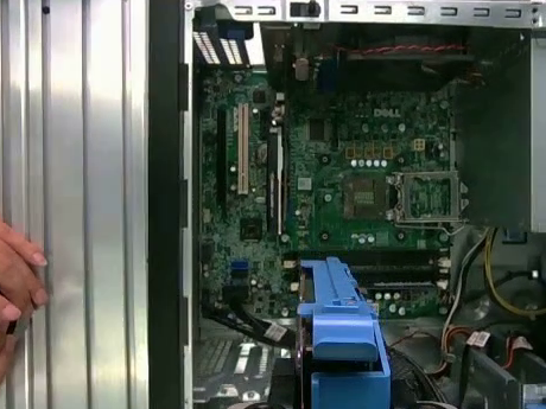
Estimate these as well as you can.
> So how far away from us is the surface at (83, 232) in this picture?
19.2 inches
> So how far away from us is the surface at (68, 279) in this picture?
19.2 inches
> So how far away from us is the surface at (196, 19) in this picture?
12.5 inches
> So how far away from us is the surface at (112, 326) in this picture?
19.1 inches
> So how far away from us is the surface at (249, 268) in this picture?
18.1 inches
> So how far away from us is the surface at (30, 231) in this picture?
19.2 inches
